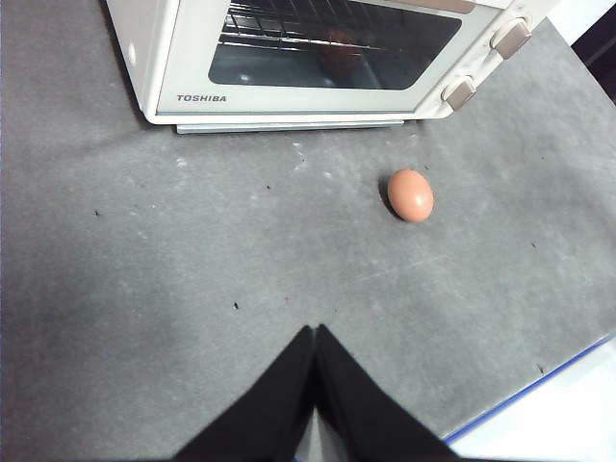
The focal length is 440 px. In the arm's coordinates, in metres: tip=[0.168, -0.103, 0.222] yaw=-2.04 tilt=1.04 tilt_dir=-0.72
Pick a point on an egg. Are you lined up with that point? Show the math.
Egg: pixel (409, 192)
Going straight down, the gripper lands at: (191, 457)
Gap right in the picture: about 0.176 m
Gap up in the picture: about 0.251 m
Picture right, in the arm's axes = (cos(yaw), sin(yaw)) = (cos(-2.04), sin(-2.04)) = (-0.452, -0.892)
Picture up, in the arm's axes = (-sin(yaw), cos(yaw)) = (0.892, -0.452)
Move = gap right * picture right + gap up * picture up = 0.176 * (-0.452, -0.892) + 0.251 * (0.892, -0.452) = (0.144, -0.270) m
Target = tip + move = (0.168, -0.103) + (0.144, -0.270) = (0.312, -0.373) m
Distance to move = sqrt(0.144^2 + (-0.270)^2) = 0.306 m
Lined up (within 0.02 m)? 0.306 >= 0.02, so no
